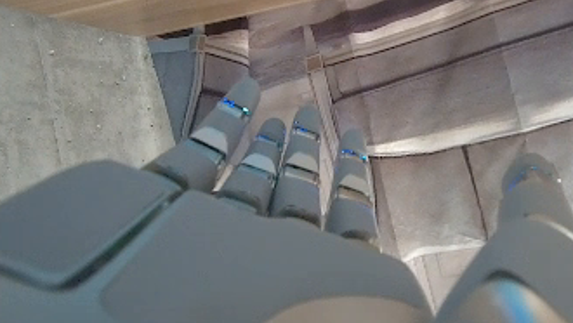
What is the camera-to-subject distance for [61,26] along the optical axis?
0.519 m

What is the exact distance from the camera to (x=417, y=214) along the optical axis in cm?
59.6

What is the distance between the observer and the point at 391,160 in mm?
593

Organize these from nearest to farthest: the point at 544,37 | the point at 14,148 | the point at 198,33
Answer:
the point at 14,148, the point at 544,37, the point at 198,33

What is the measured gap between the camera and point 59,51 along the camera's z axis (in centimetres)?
51.4

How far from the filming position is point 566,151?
488 mm

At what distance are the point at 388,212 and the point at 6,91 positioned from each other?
1.613 feet

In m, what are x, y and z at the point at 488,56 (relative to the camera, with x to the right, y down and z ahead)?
(0.301, -0.143, 0.517)

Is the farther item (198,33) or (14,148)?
(198,33)

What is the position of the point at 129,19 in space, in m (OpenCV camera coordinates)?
(-0.204, -0.177, 0.549)

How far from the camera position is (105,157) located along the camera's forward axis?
567 mm

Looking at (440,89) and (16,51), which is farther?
(440,89)

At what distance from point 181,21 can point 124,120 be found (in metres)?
0.156

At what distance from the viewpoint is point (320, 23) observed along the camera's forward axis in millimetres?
587

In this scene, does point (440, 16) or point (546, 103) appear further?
point (440, 16)

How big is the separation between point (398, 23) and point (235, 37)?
0.257m

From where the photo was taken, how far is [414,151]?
0.585 m

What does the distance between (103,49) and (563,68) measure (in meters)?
0.652

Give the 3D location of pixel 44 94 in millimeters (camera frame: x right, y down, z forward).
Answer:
(-265, -73, 487)

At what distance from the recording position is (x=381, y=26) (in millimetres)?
568

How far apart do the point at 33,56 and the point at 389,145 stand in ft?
1.511

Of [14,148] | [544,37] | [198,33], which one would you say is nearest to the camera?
[14,148]

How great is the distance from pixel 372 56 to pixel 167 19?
30.3 cm
